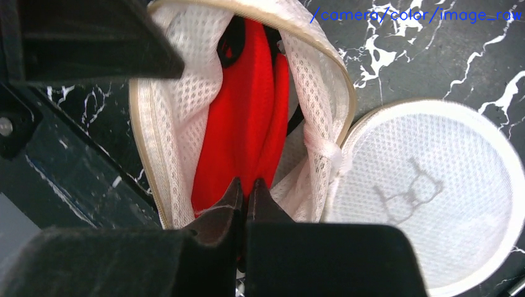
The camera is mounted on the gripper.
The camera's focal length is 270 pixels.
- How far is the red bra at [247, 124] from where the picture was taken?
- 14.3cm
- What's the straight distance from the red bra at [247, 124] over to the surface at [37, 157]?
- 29.6cm
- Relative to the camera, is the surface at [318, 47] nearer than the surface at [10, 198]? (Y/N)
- Y
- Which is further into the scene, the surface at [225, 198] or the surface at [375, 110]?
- the surface at [375, 110]
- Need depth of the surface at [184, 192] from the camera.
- 17.1cm
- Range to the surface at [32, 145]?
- 30.1cm
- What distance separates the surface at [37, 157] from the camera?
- 30.1cm
